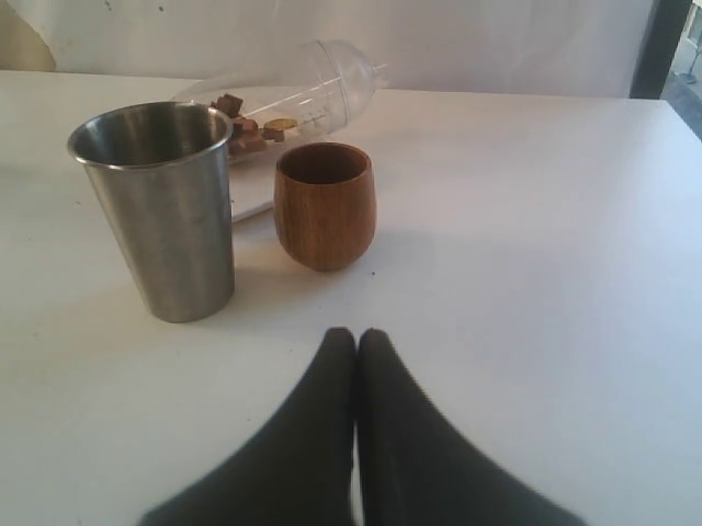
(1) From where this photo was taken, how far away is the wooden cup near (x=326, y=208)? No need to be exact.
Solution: The wooden cup near (x=326, y=208) sits about 35 centimeters away.
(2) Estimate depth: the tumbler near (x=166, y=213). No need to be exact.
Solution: Depth: 29 centimeters.
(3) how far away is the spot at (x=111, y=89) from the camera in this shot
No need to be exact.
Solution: The spot at (x=111, y=89) sits about 72 centimeters away.
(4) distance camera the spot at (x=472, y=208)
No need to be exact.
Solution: That's 47 centimeters.
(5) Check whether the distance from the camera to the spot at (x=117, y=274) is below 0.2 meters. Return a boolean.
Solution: false
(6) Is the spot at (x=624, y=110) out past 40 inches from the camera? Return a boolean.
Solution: false
